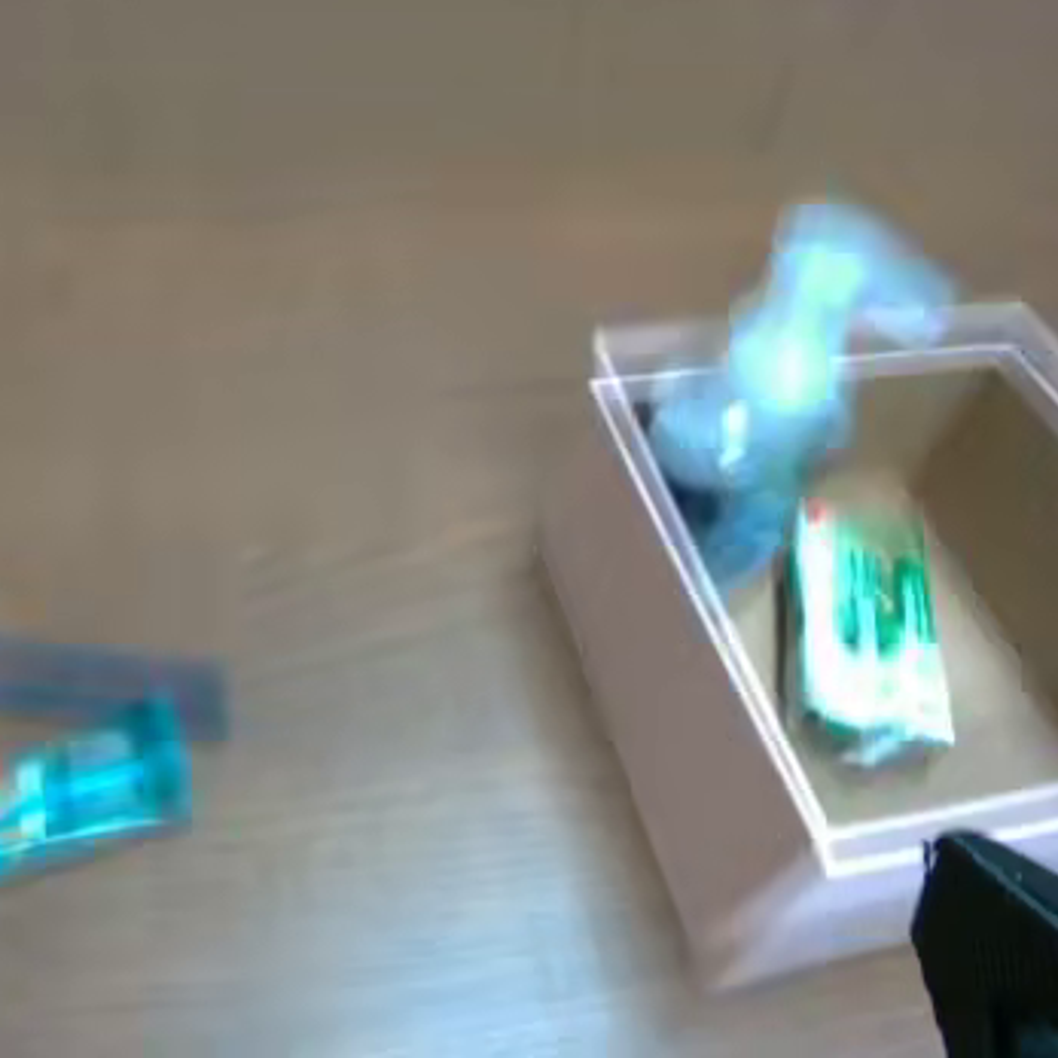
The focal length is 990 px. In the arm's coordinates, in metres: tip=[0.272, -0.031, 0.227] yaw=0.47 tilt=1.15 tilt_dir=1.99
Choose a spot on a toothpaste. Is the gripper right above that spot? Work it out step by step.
Toothpaste: pixel (56, 809)
Going straight down, the gripper lands: below the picture
Offset right in the picture: about -0.102 m
Offset up in the picture: about 0.100 m
Picture right, in the arm's axes = (cos(yaw), sin(yaw)) = (cos(0.47), sin(0.47)) = (0.892, 0.453)
Picture up, in the arm's axes = (-sin(yaw), cos(yaw)) = (-0.453, 0.892)
Move = offset right * picture right + offset up * picture up = -0.102 * (0.892, 0.453) + 0.100 * (-0.453, 0.892) = (-0.136, 0.043) m
Target = tip + move = (0.272, -0.031) + (-0.136, 0.043) = (0.136, 0.012) m
Length of the move = sqrt((-0.136)^2 + 0.043^2) = 0.143 m
Lined up (within 0.02 m)? 0.143 >= 0.02, so no
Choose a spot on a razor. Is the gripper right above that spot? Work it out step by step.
Razor: pixel (41, 684)
Going straight down, the gripper lands: below the picture
Offset right in the picture: about -0.118 m
Offset up in the picture: about 0.147 m
Picture right, in the arm's axes = (cos(yaw), sin(yaw)) = (cos(0.47), sin(0.47)) = (0.892, 0.453)
Picture up, in the arm's axes = (-sin(yaw), cos(yaw)) = (-0.453, 0.892)
Move = offset right * picture right + offset up * picture up = -0.118 * (0.892, 0.453) + 0.147 * (-0.453, 0.892) = (-0.172, 0.078) m
Target = tip + move = (0.272, -0.031) + (-0.172, 0.078) = (0.100, 0.047) m
Length of the move = sqrt((-0.172)^2 + 0.078^2) = 0.189 m
Lined up (within 0.02 m)? 0.189 >= 0.02, so no
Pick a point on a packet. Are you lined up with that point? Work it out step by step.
Packet: pixel (864, 623)
Going straight down, the gripper lands: below the picture
Offset right in the picture: about 0.189 m
Offset up in the picture: about 0.177 m
Picture right, in the arm's axes = (cos(yaw), sin(yaw)) = (cos(0.47), sin(0.47)) = (0.892, 0.453)
Picture up, in the arm's axes = (-sin(yaw), cos(yaw)) = (-0.453, 0.892)
Move = offset right * picture right + offset up * picture up = 0.189 * (0.892, 0.453) + 0.177 * (-0.453, 0.892) = (0.088, 0.244) m
Target = tip + move = (0.272, -0.031) + (0.088, 0.244) = (0.360, 0.213) m
Length of the move = sqrt(0.088^2 + 0.244^2) = 0.259 m
Lined up (within 0.02 m)? 0.259 >= 0.02, so no
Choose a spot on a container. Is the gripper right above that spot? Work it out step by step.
Container: pixel (660, 693)
Going straight down, the gripper lands: below the picture
Offset right in the picture: about 0.095 m
Offset up in the picture: about 0.129 m
Picture right, in the arm's axes = (cos(yaw), sin(yaw)) = (cos(0.47), sin(0.47)) = (0.892, 0.453)
Picture up, in the arm's axes = (-sin(yaw), cos(yaw)) = (-0.453, 0.892)
Move = offset right * picture right + offset up * picture up = 0.095 * (0.892, 0.453) + 0.129 * (-0.453, 0.892) = (0.026, 0.158) m
Target = tip + move = (0.272, -0.031) + (0.026, 0.158) = (0.298, 0.127) m
Length of the move = sqrt(0.026^2 + 0.158^2) = 0.160 m
Lined up (within 0.02 m)? 0.160 >= 0.02, so no
